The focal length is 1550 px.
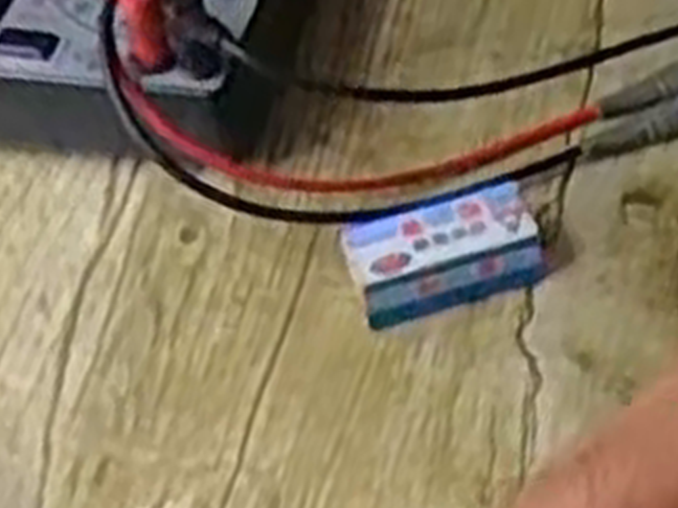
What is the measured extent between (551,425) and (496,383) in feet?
0.063

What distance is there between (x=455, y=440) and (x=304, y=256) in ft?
0.238

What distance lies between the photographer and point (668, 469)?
0.268 m

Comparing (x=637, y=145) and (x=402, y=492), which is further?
(x=637, y=145)

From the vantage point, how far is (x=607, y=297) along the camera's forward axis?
415 mm

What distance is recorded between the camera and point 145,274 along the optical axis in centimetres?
44.2

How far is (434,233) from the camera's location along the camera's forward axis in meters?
0.411

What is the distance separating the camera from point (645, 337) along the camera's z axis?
0.407 meters

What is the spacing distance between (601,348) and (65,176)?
16.5 centimetres

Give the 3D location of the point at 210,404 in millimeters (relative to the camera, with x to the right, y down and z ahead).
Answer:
(-33, 39, 415)

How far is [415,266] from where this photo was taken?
405 millimetres

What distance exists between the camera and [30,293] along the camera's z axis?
1.451 feet

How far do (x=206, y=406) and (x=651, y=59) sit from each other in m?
0.162

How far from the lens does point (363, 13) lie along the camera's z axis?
0.485 m

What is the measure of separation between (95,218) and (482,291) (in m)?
0.115

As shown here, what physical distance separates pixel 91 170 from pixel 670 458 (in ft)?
0.791

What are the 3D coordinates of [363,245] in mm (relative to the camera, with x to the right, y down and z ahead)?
(6, -2, 411)

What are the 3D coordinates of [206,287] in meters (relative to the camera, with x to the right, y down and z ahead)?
(-0.036, 0.009, 0.437)

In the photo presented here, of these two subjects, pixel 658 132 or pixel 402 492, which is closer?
pixel 402 492

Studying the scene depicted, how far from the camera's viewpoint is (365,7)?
48.4 centimetres
